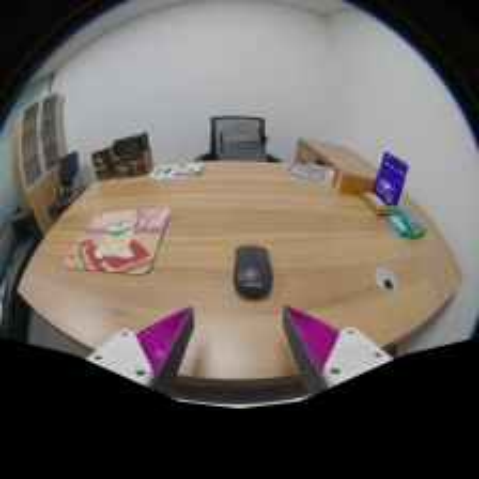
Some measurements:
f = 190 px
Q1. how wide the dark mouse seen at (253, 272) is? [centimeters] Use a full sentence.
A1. Edge to edge, the dark mouse seen at (253, 272) spans 5.2 centimeters.

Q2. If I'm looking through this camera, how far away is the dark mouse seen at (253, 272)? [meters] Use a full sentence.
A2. The distance between the lens and the dark mouse seen at (253, 272) is 0.271 meters.

